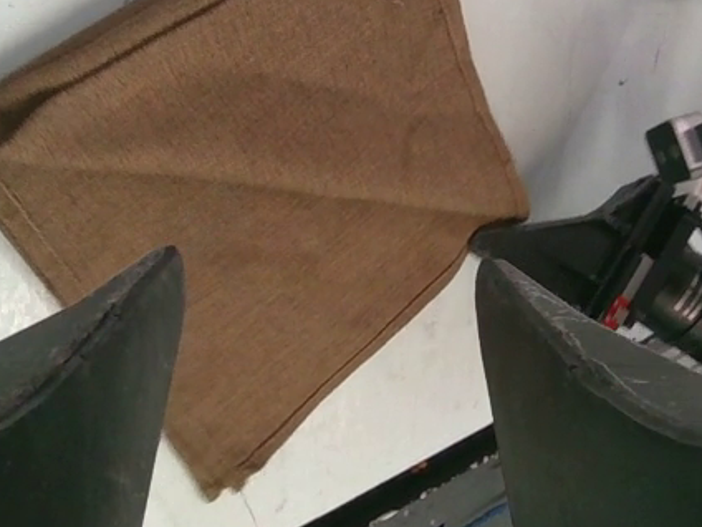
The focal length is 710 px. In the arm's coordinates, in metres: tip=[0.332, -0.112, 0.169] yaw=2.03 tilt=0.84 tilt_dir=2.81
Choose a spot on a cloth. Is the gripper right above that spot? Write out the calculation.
Cloth: pixel (252, 126)
Spot straight below the gripper: (71, 130)
Error right in the image: about 0.081 m
Error up in the image: about -0.012 m
Image right, in the arm's axes = (cos(yaw), sin(yaw)) = (cos(2.03), sin(2.03)) = (-0.443, 0.896)
Image up, in the arm's axes = (-sin(yaw), cos(yaw)) = (-0.896, -0.443)
Move = error right * image right + error up * image up = 0.081 * (-0.443, 0.896) + (-0.012) * (-0.896, -0.443) = (-0.025, 0.078) m
New position = tip + move = (0.332, -0.112) + (-0.025, 0.078) = (0.307, -0.034) m
Length of the move = sqrt((-0.025)^2 + 0.078^2) = 0.082 m
Lined up (within 0.02 m)? 0.082 >= 0.02, so no
